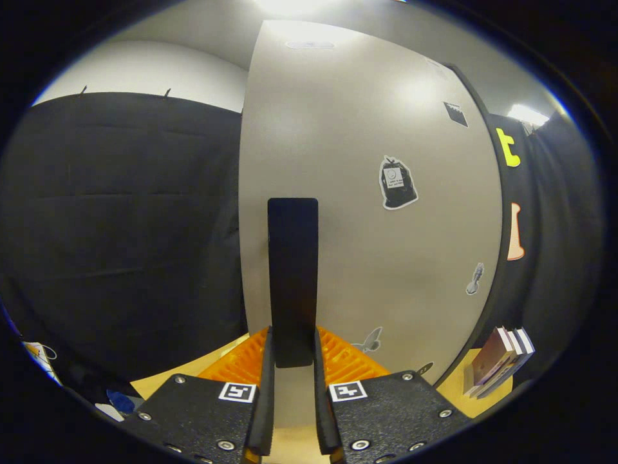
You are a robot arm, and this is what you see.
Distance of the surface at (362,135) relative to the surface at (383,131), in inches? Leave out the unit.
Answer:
0.9
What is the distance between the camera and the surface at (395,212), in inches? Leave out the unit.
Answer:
6.3
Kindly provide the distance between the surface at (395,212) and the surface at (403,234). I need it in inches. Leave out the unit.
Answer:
0.9
